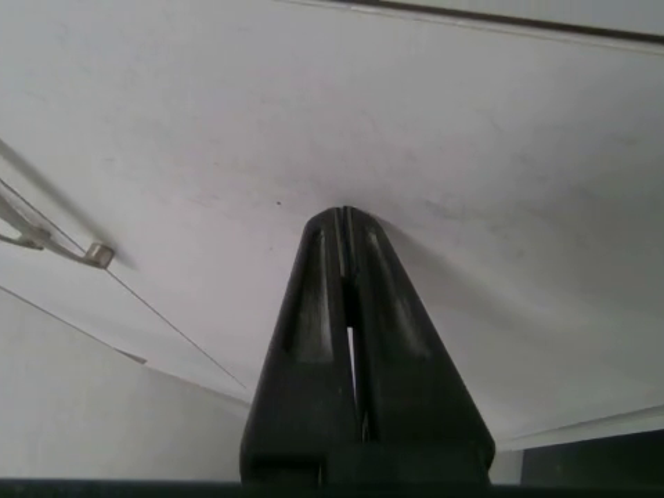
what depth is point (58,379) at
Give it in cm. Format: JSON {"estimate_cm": 96.6}
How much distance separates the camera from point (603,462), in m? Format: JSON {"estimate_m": 0.486}
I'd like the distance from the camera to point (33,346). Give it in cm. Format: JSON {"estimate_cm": 101.0}
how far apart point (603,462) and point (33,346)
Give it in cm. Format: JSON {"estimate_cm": 111.3}
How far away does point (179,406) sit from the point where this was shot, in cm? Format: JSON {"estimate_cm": 90.6}
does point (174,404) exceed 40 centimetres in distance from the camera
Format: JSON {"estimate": true}
